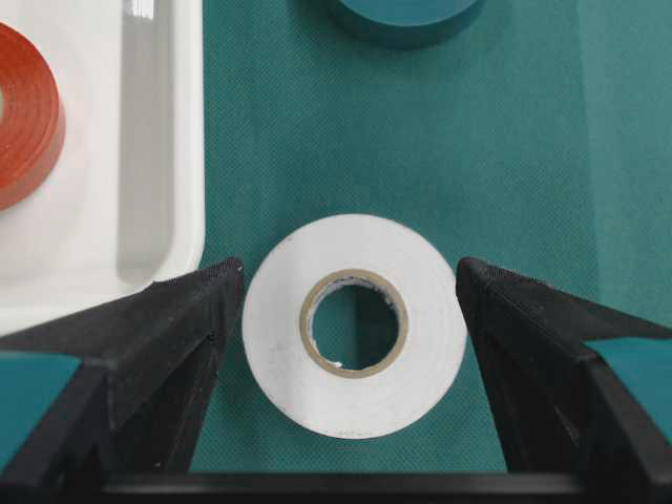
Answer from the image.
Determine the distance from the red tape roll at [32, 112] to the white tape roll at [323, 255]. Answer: 117 millimetres
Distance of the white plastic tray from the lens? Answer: 253 millimetres
